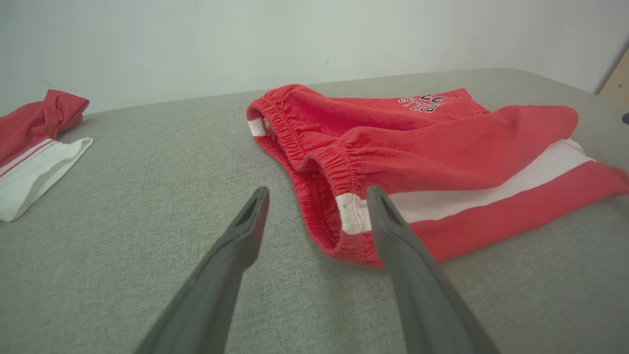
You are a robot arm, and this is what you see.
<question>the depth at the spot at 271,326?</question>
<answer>13.5 centimeters.</answer>
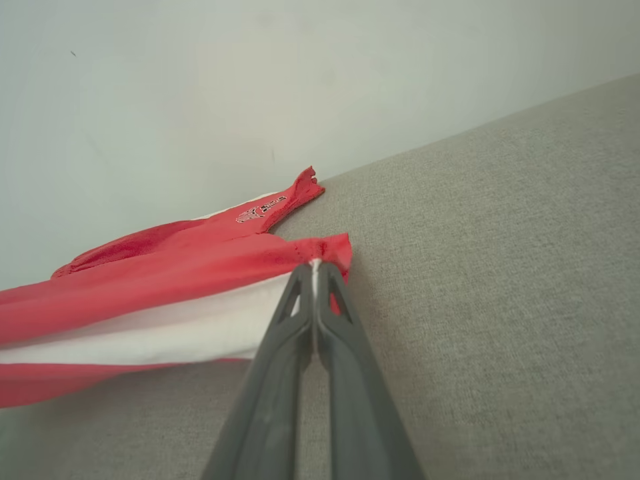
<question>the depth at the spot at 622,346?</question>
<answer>12.3 centimeters.</answer>
